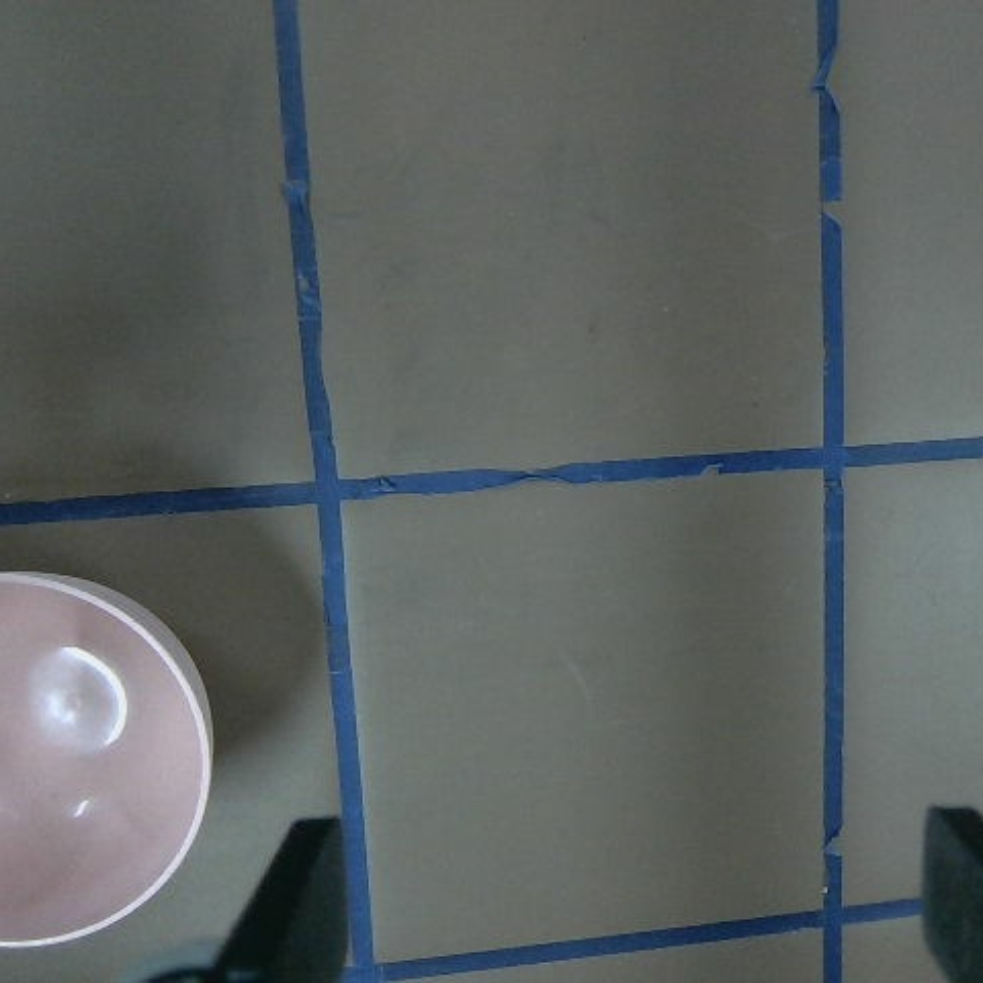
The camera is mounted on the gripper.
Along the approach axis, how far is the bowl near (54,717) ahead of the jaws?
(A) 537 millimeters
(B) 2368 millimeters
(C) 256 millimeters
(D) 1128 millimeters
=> C
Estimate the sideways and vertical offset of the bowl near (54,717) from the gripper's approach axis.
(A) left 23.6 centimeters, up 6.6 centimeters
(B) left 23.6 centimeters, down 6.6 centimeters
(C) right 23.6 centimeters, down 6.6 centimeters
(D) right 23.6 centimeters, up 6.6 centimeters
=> B
